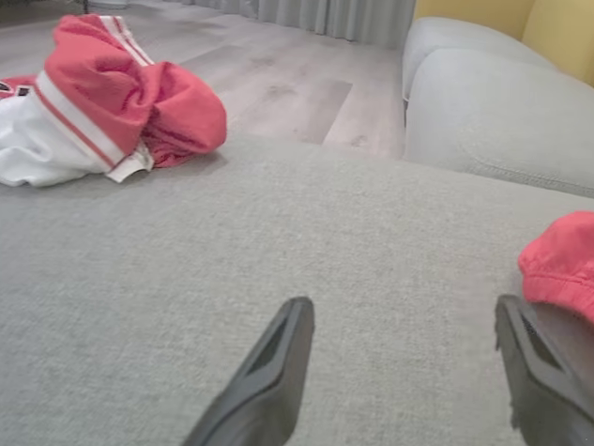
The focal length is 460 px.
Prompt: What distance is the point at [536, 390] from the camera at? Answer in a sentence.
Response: The distance between the lens and the point at [536, 390] is 7.0 centimeters.

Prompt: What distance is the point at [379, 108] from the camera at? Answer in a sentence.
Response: The distance between the lens and the point at [379, 108] is 203.6 centimeters.

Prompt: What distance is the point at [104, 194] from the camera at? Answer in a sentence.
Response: The distance between the lens and the point at [104, 194] is 32.5 centimeters.

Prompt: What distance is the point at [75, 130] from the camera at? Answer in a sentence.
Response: The distance between the lens and the point at [75, 130] is 32.7 centimeters.

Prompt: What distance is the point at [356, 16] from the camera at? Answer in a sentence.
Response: The distance between the lens and the point at [356, 16] is 359.6 centimeters.

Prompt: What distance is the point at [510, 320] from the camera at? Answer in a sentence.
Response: The distance between the lens and the point at [510, 320] is 8.7 centimeters.

